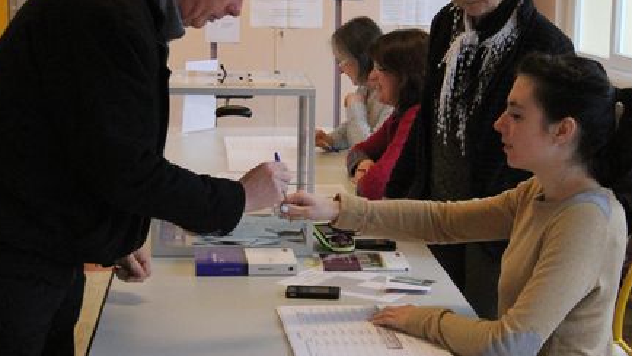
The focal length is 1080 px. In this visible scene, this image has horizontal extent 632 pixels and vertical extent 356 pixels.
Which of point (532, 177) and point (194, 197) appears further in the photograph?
point (532, 177)

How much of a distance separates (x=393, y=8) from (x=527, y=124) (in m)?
4.30

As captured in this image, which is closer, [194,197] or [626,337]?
[194,197]

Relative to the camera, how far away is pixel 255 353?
1878 millimetres

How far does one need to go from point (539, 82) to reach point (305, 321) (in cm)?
62

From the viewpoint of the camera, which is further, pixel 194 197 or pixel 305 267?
pixel 305 267

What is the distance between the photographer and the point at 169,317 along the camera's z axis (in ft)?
6.76

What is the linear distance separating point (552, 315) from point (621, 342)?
1193mm

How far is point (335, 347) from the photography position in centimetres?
188

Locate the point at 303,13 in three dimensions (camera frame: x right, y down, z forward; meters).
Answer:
(-0.07, -0.94, 6.15)

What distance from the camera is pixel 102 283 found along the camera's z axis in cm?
470

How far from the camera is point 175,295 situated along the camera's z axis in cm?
220

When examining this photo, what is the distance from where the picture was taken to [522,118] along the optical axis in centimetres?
200

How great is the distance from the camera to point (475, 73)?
2.60m

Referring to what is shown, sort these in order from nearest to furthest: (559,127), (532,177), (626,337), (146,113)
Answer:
1. (146,113)
2. (559,127)
3. (532,177)
4. (626,337)

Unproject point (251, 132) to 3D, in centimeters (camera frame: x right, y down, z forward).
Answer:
(-24, -17, 406)

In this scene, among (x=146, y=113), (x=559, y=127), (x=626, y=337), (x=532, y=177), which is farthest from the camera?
(x=626, y=337)

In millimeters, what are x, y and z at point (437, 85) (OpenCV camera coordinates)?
(312, -238, 2764)

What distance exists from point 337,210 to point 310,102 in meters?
0.39

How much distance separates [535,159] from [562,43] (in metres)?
0.63

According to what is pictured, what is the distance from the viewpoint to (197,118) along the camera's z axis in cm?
411

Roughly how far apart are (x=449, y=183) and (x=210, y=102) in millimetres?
1649

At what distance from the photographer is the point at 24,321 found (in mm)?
1728
